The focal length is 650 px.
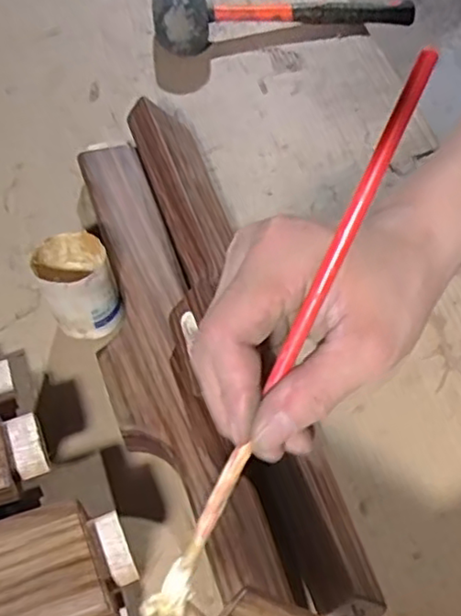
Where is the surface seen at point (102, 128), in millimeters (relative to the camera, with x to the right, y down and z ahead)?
(-153, -214, 826)

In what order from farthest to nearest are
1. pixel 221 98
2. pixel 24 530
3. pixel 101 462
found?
pixel 221 98 > pixel 101 462 > pixel 24 530

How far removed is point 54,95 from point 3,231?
0.250 metres

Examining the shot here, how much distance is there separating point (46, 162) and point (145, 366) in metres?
0.361

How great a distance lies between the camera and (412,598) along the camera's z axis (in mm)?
433

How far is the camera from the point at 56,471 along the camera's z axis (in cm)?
51.9

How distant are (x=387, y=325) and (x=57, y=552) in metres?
0.268

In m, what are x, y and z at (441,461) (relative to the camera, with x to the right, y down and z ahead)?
(0.168, 0.122, 0.497)

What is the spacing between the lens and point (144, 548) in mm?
475

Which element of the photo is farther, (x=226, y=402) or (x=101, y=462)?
(x=101, y=462)

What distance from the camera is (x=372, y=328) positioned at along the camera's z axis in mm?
246

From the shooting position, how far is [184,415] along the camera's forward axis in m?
0.499

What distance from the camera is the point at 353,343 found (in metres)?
0.244

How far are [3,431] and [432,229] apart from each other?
1.105ft

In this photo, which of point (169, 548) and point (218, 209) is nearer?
point (169, 548)

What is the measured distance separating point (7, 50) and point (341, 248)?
2.768 feet

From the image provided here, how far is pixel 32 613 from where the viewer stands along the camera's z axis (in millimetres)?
377

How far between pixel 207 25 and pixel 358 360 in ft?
2.538

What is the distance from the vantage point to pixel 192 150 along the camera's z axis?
2.356ft

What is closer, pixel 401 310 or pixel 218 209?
pixel 401 310

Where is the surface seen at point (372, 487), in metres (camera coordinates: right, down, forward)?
(0.109, 0.138, 0.481)

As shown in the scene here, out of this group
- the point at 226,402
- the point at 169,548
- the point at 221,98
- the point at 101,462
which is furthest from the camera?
the point at 221,98

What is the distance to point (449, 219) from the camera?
288mm
